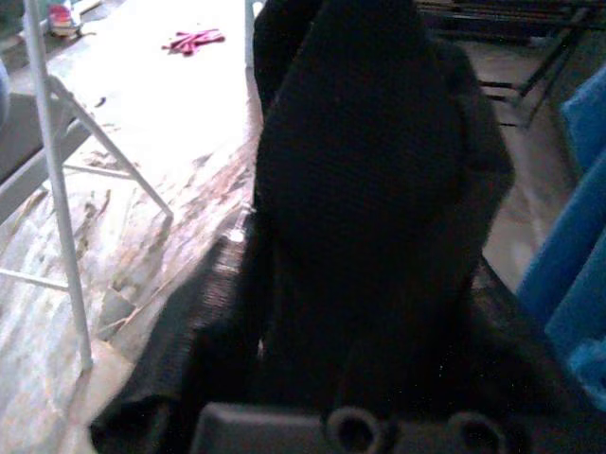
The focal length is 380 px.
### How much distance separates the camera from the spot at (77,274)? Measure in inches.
27.9 in.

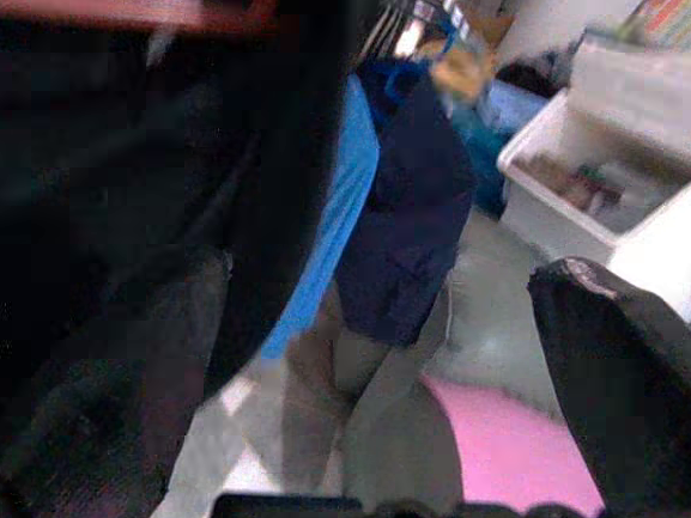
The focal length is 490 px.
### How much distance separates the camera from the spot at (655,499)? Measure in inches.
2.7 in.

